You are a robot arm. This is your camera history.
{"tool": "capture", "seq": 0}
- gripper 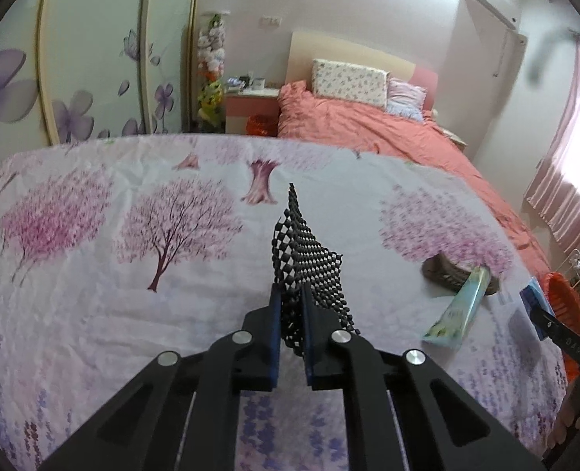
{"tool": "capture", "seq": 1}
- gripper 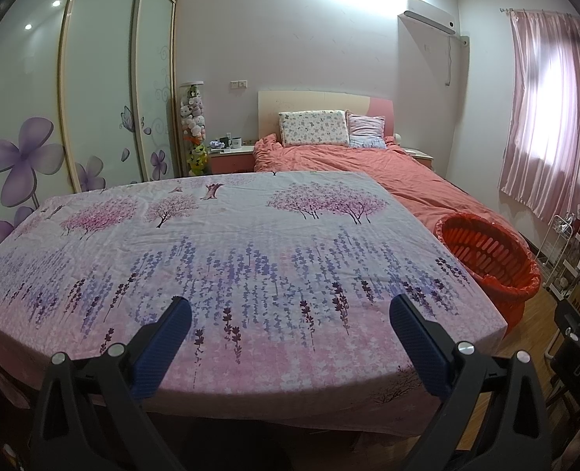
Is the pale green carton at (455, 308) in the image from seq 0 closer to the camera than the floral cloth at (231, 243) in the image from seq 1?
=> Yes.
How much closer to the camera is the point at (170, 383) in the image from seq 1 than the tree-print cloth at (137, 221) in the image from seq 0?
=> 3.8 cm.
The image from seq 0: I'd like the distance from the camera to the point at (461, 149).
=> 194.6 cm.
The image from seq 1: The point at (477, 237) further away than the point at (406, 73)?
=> No.
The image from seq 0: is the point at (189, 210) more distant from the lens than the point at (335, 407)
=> Yes.
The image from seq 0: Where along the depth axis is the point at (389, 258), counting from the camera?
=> 22.2 cm.
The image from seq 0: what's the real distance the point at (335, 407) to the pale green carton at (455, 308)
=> 12.3 cm.
